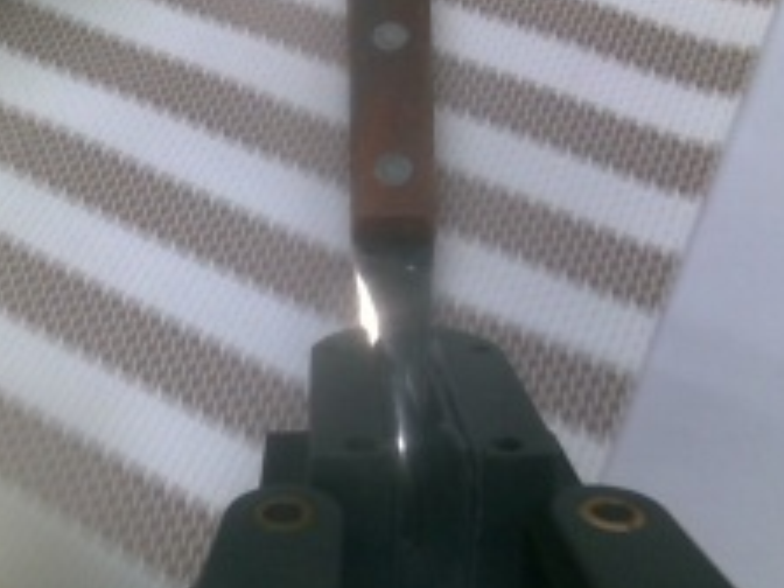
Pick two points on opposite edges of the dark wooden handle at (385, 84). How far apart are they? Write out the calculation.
Physical size ~ 1.1 cm
Endpoints: (353, 85), (430, 84)
Size in the image = sqrt((430 - 353)**2 + (85 - 84)**2) = 77 px
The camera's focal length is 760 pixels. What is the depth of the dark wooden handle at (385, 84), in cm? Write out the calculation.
Depth = focal length * physical size / size in the image = 760 * 1.1 / 77 = 10.9 cm
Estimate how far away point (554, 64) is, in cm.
13.2
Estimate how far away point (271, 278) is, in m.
0.120
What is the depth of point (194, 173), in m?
0.128
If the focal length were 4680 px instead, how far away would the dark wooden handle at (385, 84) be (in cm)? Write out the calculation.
Depth = focal length * physical size / size in the image = 4680 * 1.1 / 77 = 66.9 cm
